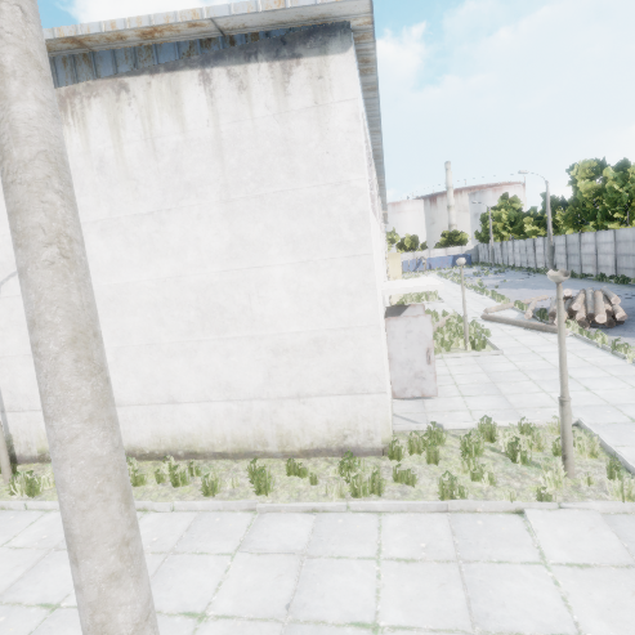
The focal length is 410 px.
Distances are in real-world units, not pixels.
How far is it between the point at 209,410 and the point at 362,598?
492 centimetres

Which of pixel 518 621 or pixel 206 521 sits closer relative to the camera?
pixel 518 621

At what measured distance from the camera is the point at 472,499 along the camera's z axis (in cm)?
650

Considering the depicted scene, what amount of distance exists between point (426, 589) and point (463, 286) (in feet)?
39.1

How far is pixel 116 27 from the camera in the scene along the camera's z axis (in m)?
7.19

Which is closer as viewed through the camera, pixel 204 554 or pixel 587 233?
pixel 204 554

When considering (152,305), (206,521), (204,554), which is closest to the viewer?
(204,554)

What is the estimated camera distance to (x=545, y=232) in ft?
177

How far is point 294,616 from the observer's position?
15.5 ft

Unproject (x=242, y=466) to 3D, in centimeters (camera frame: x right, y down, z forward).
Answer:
(-152, 302, 837)

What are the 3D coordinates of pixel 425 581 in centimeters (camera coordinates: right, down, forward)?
(129, 315, 500)

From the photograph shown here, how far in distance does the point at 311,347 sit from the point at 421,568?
4099 millimetres

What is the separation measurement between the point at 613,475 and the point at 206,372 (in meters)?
7.33

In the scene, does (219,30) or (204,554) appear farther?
(219,30)

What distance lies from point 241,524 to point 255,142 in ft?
21.8

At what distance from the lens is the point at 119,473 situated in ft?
9.27

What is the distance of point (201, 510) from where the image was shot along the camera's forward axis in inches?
274

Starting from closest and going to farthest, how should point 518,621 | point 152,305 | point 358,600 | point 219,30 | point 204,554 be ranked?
point 518,621
point 358,600
point 204,554
point 219,30
point 152,305

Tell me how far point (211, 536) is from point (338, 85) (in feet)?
25.5

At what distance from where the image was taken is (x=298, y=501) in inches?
273

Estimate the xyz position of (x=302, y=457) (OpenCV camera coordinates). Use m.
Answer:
(-0.32, 2.87, 8.48)

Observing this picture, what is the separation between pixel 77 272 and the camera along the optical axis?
261 cm

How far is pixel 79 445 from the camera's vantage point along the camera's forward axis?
2.62 metres
